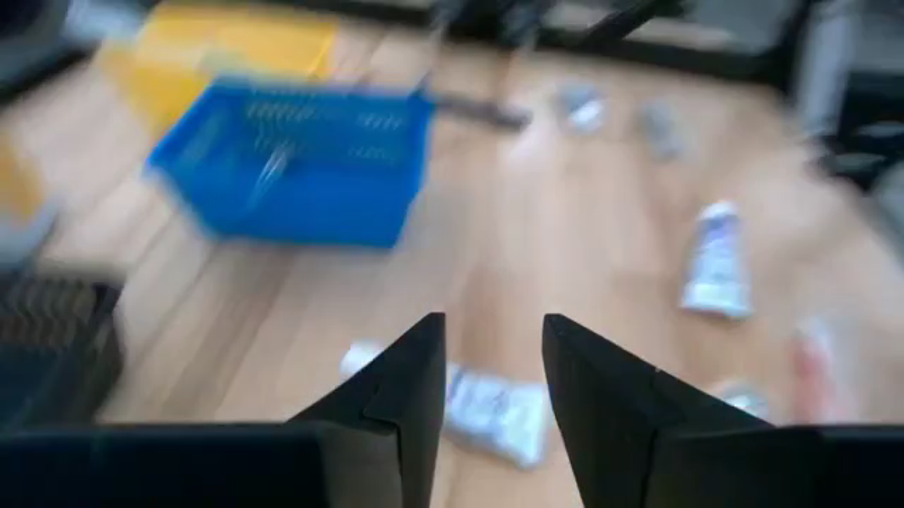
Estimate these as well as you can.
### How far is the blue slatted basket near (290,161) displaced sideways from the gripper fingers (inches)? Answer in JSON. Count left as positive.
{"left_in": 5.4}

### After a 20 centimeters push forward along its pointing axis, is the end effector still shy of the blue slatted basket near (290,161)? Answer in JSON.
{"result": true}

